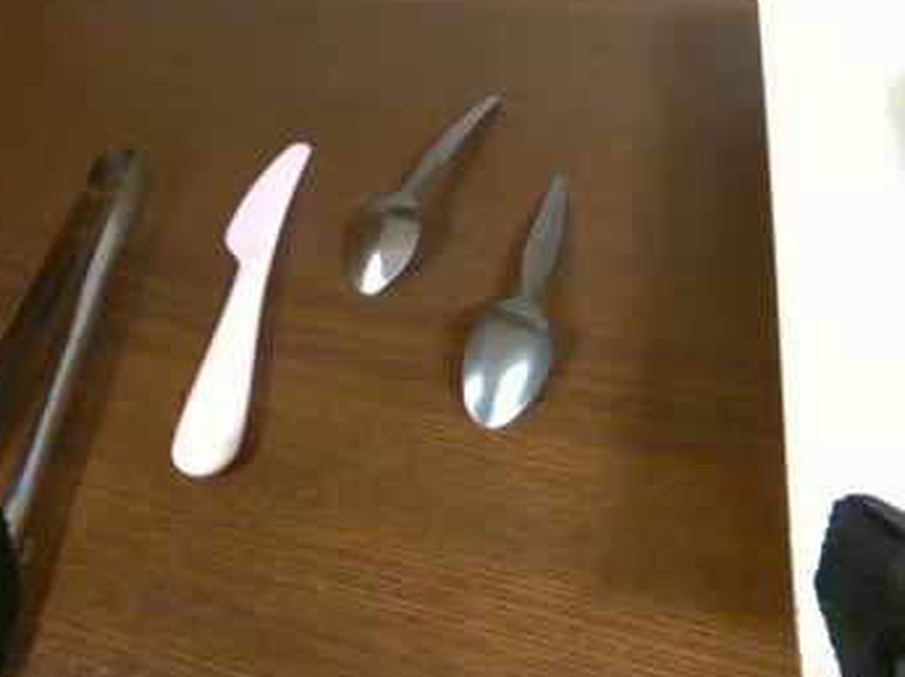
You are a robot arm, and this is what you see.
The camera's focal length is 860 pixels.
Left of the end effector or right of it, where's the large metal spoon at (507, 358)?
Right
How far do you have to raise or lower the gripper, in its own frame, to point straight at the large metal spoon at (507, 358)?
Down by 80 millimeters
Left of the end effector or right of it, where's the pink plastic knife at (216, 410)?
Left
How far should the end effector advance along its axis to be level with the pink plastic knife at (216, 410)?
About 154 millimeters
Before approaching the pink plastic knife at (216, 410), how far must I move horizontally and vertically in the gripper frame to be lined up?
Left by 67 millimeters, down by 97 millimeters
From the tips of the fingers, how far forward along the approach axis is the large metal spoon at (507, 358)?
About 159 millimeters
